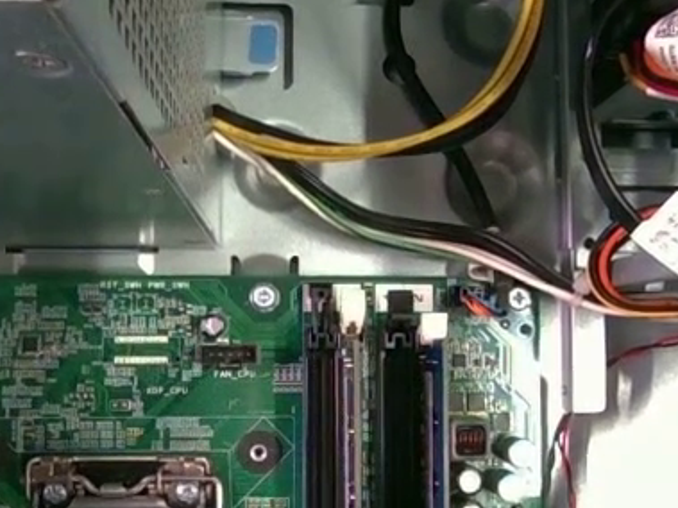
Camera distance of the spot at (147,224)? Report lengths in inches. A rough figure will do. Its depth is about 7 inches.
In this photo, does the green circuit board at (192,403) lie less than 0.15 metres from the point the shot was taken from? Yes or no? No.
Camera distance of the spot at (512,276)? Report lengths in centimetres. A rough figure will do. 20 centimetres from the camera.
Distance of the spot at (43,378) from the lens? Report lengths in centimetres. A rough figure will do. It's roughly 19 centimetres from the lens.
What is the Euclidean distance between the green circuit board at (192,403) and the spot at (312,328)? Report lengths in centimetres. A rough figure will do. Approximately 4 centimetres.
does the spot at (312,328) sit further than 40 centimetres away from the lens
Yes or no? No.
